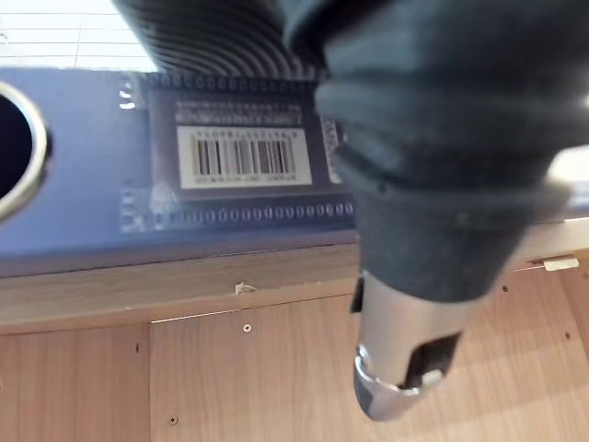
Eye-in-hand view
What is the distance between the camera and pixel column 387, row 354? (in mm)
I'd estimate 66 mm.
What distance separates pixel column 387, row 58 from the camera? (in mm)
Roughly 49 mm.
Of pixel column 279, row 365 and pixel column 295, row 246, which one is farther from the camera?
Pixel column 279, row 365.
Estimate how far from the lens pixel column 317, row 191 is. (in mm)
Depth: 72 mm.
